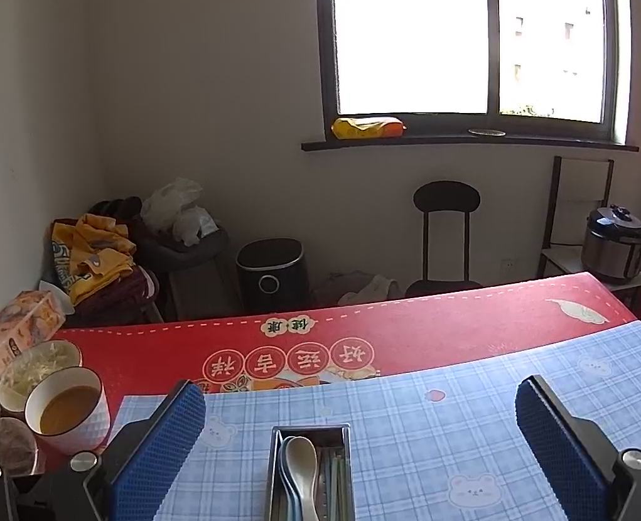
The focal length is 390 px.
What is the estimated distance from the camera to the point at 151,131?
4.062ft

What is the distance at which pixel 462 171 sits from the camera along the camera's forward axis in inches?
53.86

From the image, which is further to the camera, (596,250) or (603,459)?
(596,250)

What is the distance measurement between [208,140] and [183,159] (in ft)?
0.387

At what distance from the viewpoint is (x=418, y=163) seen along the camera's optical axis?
134.7 centimetres

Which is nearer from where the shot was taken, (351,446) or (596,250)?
(351,446)

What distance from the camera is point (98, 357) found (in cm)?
65.4

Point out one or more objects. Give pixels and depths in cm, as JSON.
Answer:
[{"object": "cooker", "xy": [615, 241], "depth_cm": 113.0}, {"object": "blue checked mat", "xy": [486, 449], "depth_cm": 42.1}, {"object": "red cloth", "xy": [424, 329], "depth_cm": 66.3}, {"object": "chair", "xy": [446, 196], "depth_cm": 132.5}]

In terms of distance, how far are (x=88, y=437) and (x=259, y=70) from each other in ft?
3.839

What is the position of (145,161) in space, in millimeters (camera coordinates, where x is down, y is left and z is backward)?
(-358, 643, -1277)

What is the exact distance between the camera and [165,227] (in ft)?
3.808

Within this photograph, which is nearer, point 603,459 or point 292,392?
point 603,459

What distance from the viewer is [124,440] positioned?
8.0 centimetres

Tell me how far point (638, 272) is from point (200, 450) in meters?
1.607

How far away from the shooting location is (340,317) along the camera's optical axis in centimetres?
72.3

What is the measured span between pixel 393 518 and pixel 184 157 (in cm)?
126.7

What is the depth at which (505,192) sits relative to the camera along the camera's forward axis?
1.418m

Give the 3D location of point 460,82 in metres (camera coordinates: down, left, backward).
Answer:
(-0.725, -0.549, -1.370)
